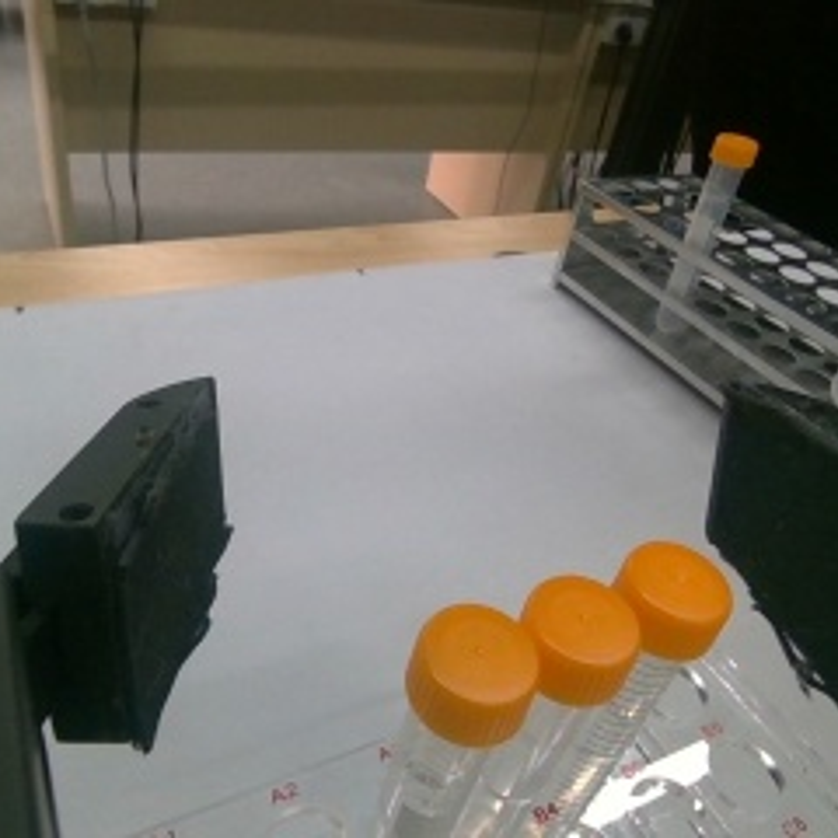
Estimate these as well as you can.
<question>Is the cap near (672,584)'s center x pixel coordinate less than the orange-capped tube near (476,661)'s?</question>
<answer>No</answer>
<question>If I flick the cap near (672,584) sideways toward whichever left-or-right border of the image is farthest, does it go right or left?</question>
<answer>Left</answer>
